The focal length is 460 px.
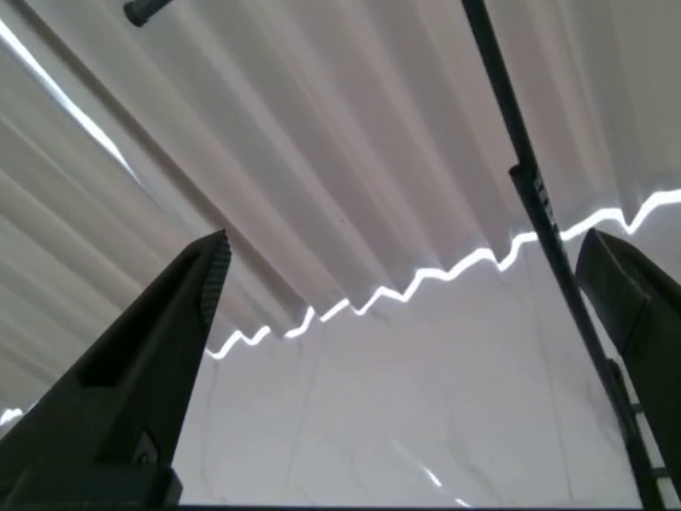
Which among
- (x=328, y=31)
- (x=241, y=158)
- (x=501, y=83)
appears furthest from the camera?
(x=241, y=158)

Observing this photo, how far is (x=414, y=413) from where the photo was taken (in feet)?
4.188

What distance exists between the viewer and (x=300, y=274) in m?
1.639

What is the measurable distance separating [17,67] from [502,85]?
1295mm

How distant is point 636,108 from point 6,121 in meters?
1.733

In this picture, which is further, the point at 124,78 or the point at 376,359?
the point at 376,359

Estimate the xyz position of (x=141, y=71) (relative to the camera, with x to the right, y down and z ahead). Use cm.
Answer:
(-50.6, -46.8, 119.8)

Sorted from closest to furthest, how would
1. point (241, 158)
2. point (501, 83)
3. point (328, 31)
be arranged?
1. point (501, 83)
2. point (328, 31)
3. point (241, 158)

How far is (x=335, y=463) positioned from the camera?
1299 millimetres

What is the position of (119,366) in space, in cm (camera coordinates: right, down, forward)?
(-7.3, 3.7, 15.7)

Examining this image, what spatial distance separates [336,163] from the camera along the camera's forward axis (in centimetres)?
132.1

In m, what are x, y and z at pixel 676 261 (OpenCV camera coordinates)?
(0.863, 0.016, 1.137)

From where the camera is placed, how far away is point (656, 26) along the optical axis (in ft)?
3.336

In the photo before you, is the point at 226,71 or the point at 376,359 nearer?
the point at 226,71

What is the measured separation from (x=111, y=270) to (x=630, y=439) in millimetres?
1692

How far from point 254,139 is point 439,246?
0.667 m

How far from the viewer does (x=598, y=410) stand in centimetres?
102.6

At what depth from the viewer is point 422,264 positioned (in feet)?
5.121

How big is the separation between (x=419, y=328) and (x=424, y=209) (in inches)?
14.83

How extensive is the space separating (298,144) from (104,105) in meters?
0.533

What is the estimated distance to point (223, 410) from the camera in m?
1.679

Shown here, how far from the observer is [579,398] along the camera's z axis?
1067mm

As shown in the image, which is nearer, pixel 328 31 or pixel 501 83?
pixel 501 83
